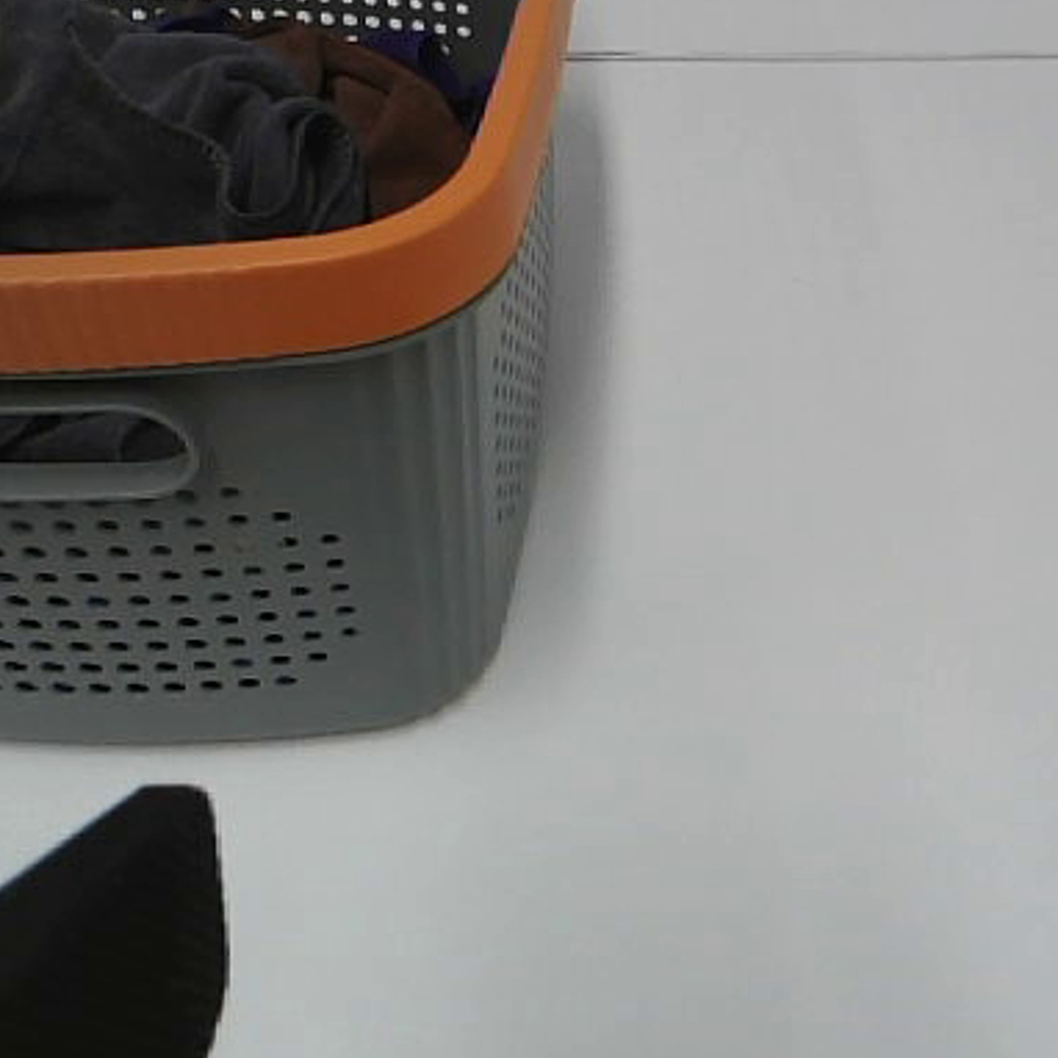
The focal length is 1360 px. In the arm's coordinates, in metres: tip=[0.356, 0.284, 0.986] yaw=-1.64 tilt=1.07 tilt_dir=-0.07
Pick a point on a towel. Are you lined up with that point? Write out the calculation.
Towel: pixel (103, 123)
Going straight down, the gripper lands: below the picture
Error right in the picture ≈ -0.173 m
Error up in the picture ≈ 0.332 m
Picture right, in the arm's axes = (cos(yaw), sin(yaw)) = (cos(-1.64), sin(-1.64)) = (-0.069, -0.998)
Picture up, in the arm's axes = (-sin(yaw), cos(yaw)) = (0.998, -0.069)
Move = error right × picture right + error up × picture up = -0.173 × (-0.069, -0.998) + 0.332 × (0.998, -0.069) = (0.343, 0.150) m
Goal = tip + move = (0.356, 0.284) + (0.343, 0.150) = (0.699, 0.434) m
Distance to move = √(0.343² + 0.150²) = 0.374 m
Lined up (within 0.02 m)? 0.374 ≥ 0.02, so no
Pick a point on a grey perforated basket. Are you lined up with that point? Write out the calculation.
Grey perforated basket: pixel (189, 607)
Going straight down, the gripper lands: below the picture
Error right in the picture ≈ -0.119 m
Error up in the picture ≈ 0.163 m
Picture right, in the arm's axes = (cos(yaw), sin(yaw)) = (cos(-1.64), sin(-1.64)) = (-0.069, -0.998)
Picture up, in the arm's axes = (-sin(yaw), cos(yaw)) = (0.998, -0.069)
Move = error right × picture right + error up × picture up = -0.119 × (-0.069, -0.998) + 0.163 × (0.998, -0.069) = (0.171, 0.108) m
Goal = tip + move = (0.356, 0.284) + (0.171, 0.108) = (0.527, 0.392) m
Distance to move = √(0.171² + 0.108²) = 0.202 m
Lined up (within 0.02 m)? 0.202 ≥ 0.02, so no
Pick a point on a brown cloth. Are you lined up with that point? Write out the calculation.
Brown cloth: pixel (397, 101)
Going straight down, the gripper lands: below the picture
Error right in the picture ≈ -0.089 m
Error up in the picture ≈ 0.388 m
Picture right, in the arm's axes = (cos(yaw), sin(yaw)) = (cos(-1.64), sin(-1.64)) = (-0.069, -0.998)
Picture up, in the arm's axes = (-sin(yaw), cos(yaw)) = (0.998, -0.069)
Move = error right × picture right + error up × picture up = -0.089 × (-0.069, -0.998) + 0.388 × (0.998, -0.069) = (0.393, 0.062) m
Goal = tip + move = (0.356, 0.284) + (0.393, 0.062) = (0.749, 0.346) m
Distance to move = √(0.393² + 0.062²) = 0.398 m
Lined up (within 0.02 m)? 0.398 ≥ 0.02, so no
